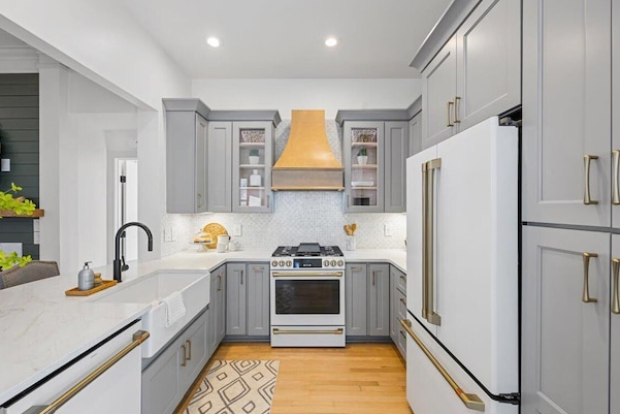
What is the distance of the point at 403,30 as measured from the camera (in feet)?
9.34

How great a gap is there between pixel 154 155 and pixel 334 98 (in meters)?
2.11

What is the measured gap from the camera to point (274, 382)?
2685 millimetres

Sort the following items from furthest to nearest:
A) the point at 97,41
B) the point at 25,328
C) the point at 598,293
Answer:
the point at 97,41 → the point at 25,328 → the point at 598,293

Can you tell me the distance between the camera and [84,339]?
1.20 meters

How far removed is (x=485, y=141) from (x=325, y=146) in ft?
8.40

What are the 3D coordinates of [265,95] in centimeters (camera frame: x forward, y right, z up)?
(398, -53, 134)

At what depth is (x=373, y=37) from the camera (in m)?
2.97

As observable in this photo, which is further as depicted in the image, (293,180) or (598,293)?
(293,180)

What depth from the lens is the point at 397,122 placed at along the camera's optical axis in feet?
12.0

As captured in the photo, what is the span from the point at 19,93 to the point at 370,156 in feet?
12.5

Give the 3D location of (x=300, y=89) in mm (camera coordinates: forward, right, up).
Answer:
(3969, -113, 1409)

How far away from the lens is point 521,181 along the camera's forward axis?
3.95ft

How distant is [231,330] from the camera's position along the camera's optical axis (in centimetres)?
340

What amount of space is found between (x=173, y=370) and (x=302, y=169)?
7.38 feet

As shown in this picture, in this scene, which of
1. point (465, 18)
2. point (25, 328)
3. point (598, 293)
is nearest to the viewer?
point (598, 293)

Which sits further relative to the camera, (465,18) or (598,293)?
(465,18)

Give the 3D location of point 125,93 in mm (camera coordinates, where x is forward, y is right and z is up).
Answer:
(2572, -1438, 883)

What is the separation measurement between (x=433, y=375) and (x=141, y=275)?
205cm

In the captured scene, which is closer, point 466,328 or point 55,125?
point 466,328

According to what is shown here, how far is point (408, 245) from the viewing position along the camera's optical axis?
2.18 m

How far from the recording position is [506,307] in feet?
3.98

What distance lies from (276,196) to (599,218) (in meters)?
3.35
